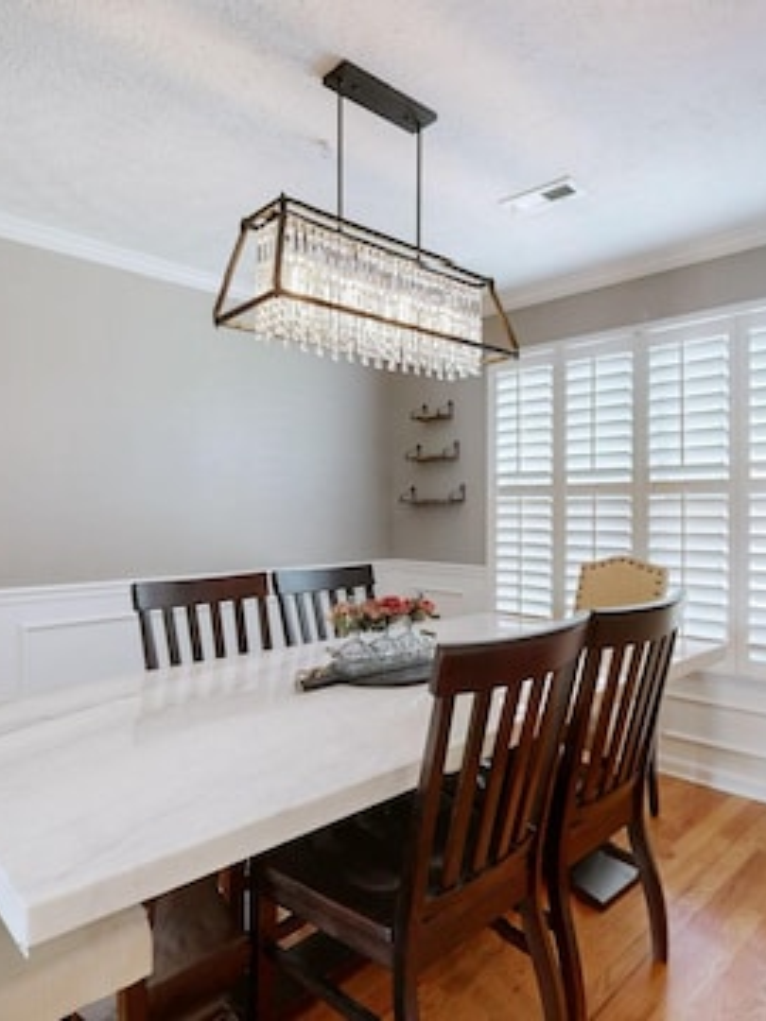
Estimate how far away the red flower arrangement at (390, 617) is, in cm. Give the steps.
Edge pixels: (331, 622), (435, 605)
Actual size ~ 31.5 cm
Size in pixels = sqrt((435 - 331)**2 + (622 - 605)**2) = 105 px
Focal length ~ 680 px
Depth = focal length * actual size / size in pixels = 680 * 31.5 / 105 = 204.0 cm
